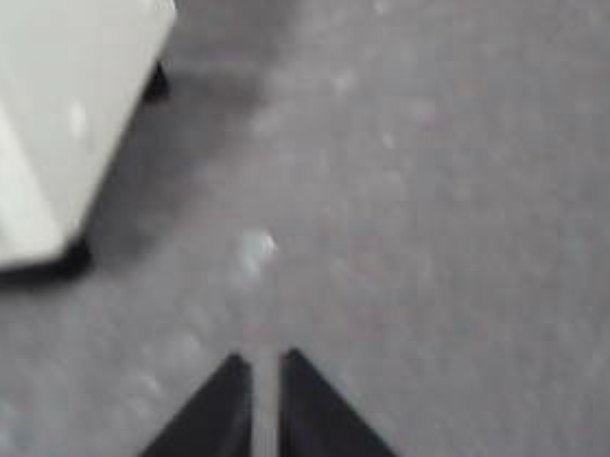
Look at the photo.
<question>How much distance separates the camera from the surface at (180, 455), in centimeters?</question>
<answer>9.5 cm</answer>
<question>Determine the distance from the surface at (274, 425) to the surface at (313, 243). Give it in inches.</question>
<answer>3.5 in</answer>
